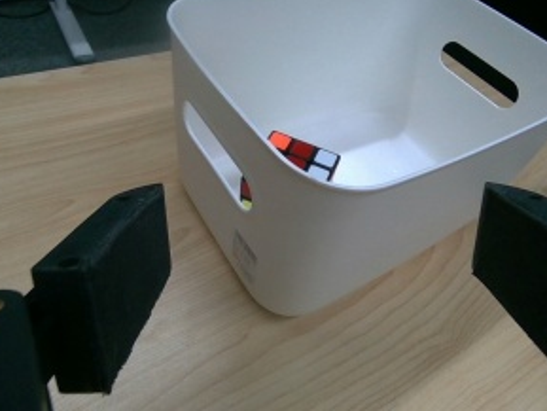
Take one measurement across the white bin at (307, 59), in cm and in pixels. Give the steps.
Real size ≈ 28.5 cm
Edges: (187, 191), (496, 11)
Size in pixels = √((496 - 187)² + (191 - 11)²) = 358 px
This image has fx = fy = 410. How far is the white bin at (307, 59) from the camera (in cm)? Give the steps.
Distance = focal length × real size / size in pixels = 410 × 28.5 / 358 = 32.6 cm
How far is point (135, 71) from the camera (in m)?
0.44
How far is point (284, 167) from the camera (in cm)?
17.2
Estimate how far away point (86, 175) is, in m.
0.33
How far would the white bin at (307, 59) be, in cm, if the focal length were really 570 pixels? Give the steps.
Distance = focal length × real size / size in pixels = 570 × 28.5 / 358 = 45.4 cm
